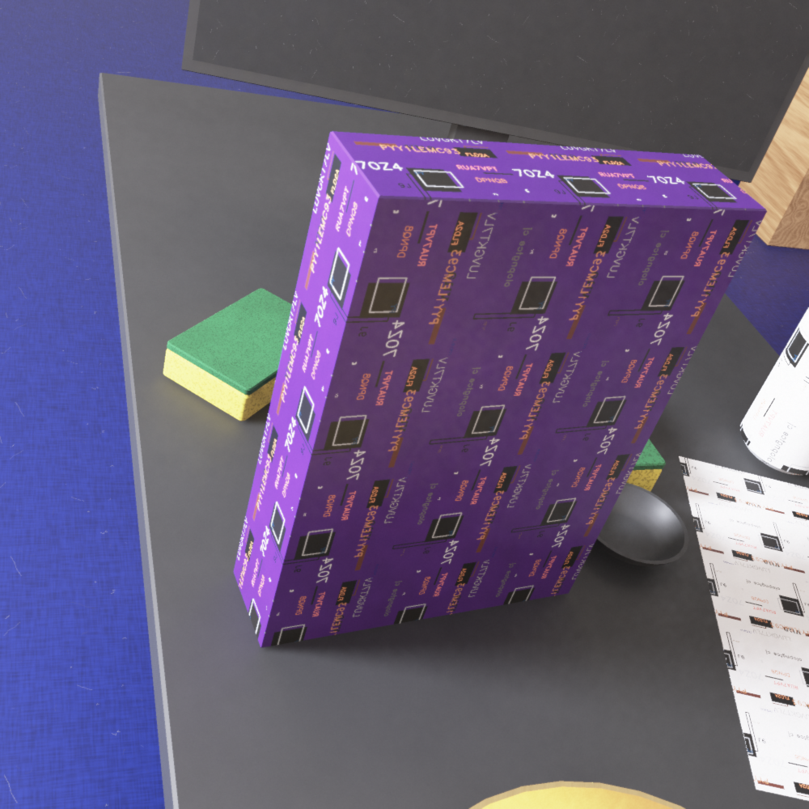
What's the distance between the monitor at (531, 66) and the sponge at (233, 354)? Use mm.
458 millimeters
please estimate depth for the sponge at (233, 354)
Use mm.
721 millimeters
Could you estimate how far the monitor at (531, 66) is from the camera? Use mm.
979 millimeters
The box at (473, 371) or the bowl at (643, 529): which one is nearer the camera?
The box
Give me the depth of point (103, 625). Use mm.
1284 millimeters
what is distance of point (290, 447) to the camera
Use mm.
505 millimeters
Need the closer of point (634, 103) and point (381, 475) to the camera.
Point (381, 475)
